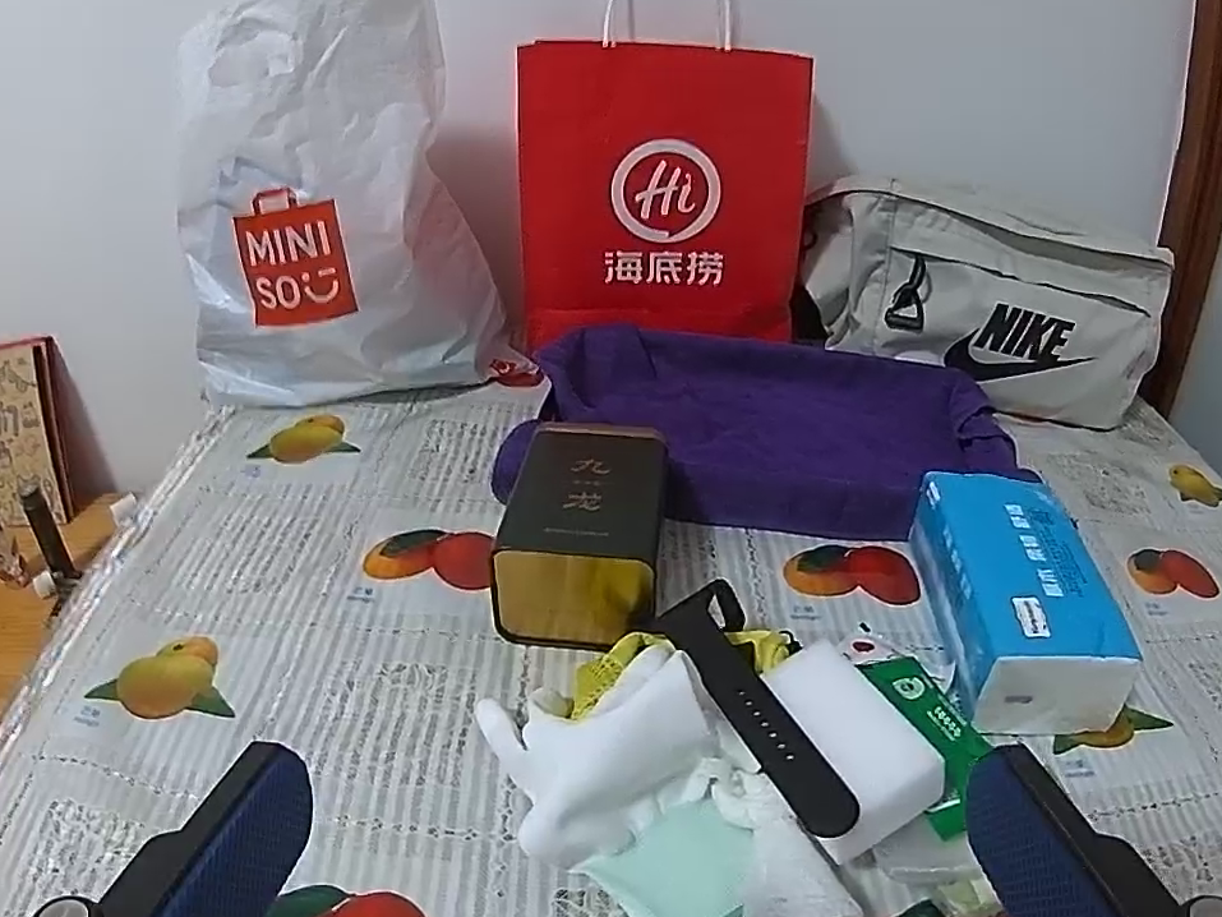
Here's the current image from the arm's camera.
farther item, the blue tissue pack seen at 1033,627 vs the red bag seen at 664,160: The red bag.
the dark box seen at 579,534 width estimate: 7.7 cm.
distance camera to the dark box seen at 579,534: 37.3 cm.
